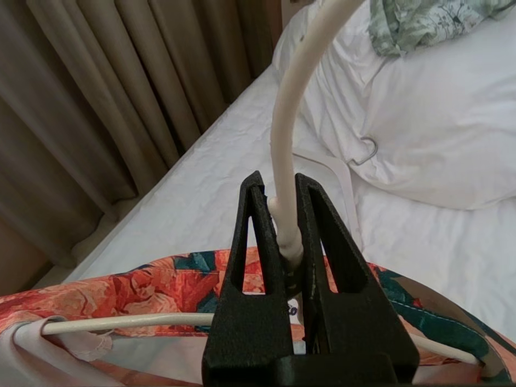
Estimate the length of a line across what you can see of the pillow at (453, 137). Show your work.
True span ≈ 39.5 cm
Edge pixels: (453, 40), (453, 207)
Span in the image = 207 − 40 = 167 px
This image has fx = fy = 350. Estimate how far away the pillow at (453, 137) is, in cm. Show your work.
Depth = focal length × true span / span in the image = 350 × 39.5 / 167 = 82.8 cm
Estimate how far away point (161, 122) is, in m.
1.686
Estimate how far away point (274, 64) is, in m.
1.283
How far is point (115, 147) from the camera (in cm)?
170.4
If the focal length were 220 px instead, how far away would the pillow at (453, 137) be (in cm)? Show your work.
Depth = focal length × true span / span in the image = 220 × 39.5 / 167 = 52.0 cm
